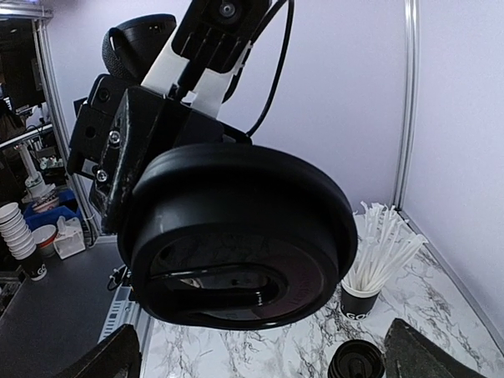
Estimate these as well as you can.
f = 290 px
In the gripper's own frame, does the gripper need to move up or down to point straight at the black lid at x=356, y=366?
down
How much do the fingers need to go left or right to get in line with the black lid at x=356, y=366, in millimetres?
right 157 mm
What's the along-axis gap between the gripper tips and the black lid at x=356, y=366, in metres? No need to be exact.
0.18 m
